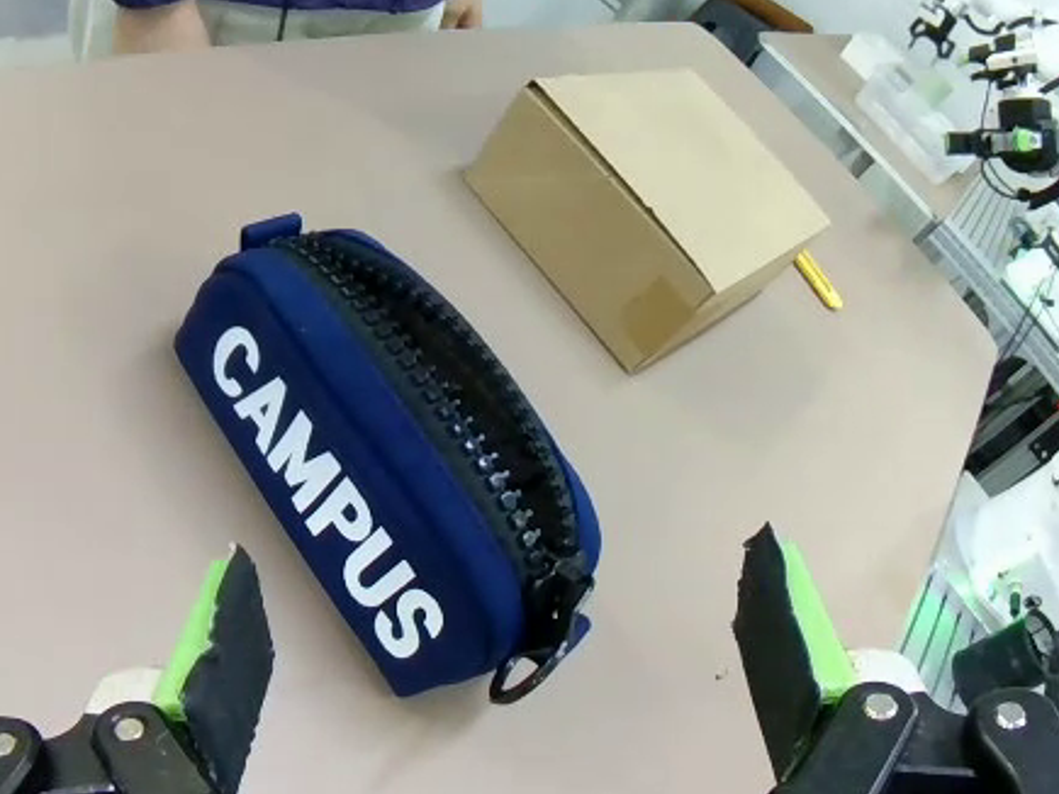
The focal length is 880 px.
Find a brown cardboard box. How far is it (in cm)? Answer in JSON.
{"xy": [629, 183], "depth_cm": 53.1}
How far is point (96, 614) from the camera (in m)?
0.308
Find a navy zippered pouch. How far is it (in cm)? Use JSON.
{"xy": [398, 451], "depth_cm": 32.2}
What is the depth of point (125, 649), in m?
0.305
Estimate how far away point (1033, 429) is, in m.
1.745
